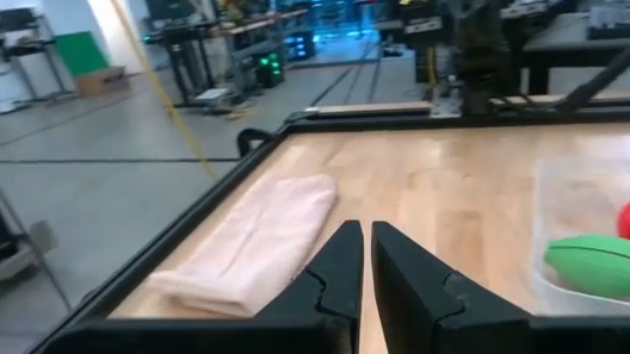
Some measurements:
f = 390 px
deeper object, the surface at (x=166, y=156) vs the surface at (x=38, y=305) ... the surface at (x=166, y=156)
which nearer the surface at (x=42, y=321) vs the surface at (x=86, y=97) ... the surface at (x=42, y=321)
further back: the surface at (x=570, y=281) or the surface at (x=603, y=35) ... the surface at (x=603, y=35)
